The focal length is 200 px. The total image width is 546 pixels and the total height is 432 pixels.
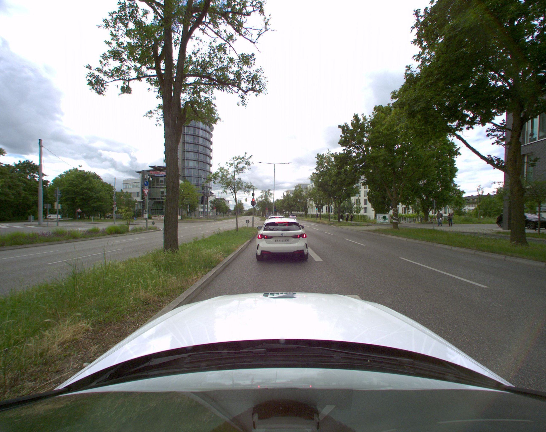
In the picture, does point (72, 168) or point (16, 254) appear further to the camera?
point (72, 168)

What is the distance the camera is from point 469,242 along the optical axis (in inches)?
352

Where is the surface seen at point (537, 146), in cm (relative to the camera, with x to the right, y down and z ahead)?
(1981, -511, 1554)

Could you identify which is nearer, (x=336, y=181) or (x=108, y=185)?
(x=336, y=181)

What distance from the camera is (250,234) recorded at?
13.9m

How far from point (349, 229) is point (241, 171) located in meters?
12.4

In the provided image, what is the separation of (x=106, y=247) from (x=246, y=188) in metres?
9.27

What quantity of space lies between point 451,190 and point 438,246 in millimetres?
27859

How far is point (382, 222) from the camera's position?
2968cm

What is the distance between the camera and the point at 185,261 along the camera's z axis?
5.61 metres

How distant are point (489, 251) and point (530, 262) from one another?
1369mm

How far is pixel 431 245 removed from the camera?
9.86 meters

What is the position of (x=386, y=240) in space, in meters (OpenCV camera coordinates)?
(6.49, 1.49, 12.10)

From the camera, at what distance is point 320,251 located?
8753mm

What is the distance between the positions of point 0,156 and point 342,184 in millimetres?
35938

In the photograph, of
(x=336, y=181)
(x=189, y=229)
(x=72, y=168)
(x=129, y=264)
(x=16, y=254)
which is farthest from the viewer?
(x=72, y=168)

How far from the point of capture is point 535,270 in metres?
5.41

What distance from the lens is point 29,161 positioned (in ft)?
189

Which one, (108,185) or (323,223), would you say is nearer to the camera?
(323,223)

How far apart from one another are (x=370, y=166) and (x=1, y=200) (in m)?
73.8

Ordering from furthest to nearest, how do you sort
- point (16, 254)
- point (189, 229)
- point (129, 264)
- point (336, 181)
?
1. point (189, 229)
2. point (336, 181)
3. point (16, 254)
4. point (129, 264)

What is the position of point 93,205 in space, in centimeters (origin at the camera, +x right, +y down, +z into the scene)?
(-4232, -207, 4708)

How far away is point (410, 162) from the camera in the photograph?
15217 mm
